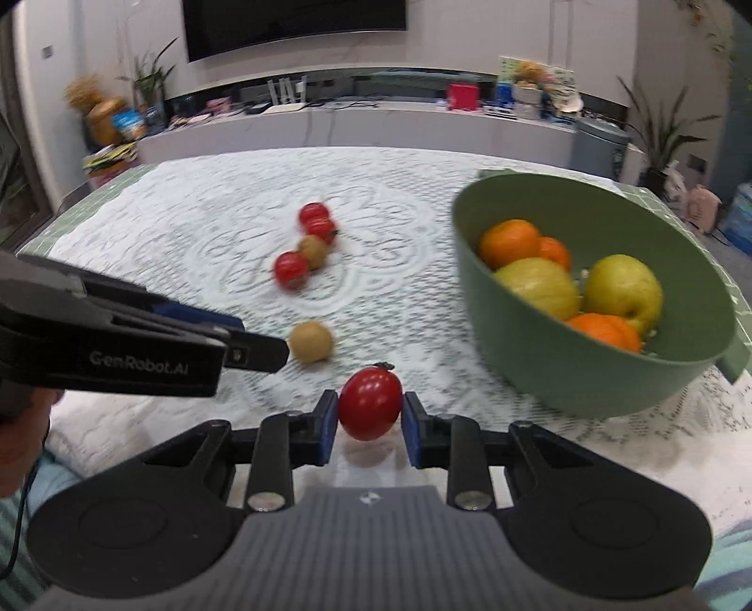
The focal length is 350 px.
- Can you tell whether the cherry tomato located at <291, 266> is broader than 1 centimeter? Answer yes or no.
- yes
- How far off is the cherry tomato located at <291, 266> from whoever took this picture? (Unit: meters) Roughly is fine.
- 0.26 meters from the camera.
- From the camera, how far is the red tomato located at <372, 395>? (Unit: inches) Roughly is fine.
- 5 inches or so.
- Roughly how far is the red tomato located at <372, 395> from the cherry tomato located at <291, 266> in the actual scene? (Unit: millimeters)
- ~156 millimeters
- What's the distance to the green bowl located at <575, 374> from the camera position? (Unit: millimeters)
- It's about 135 millimeters away.
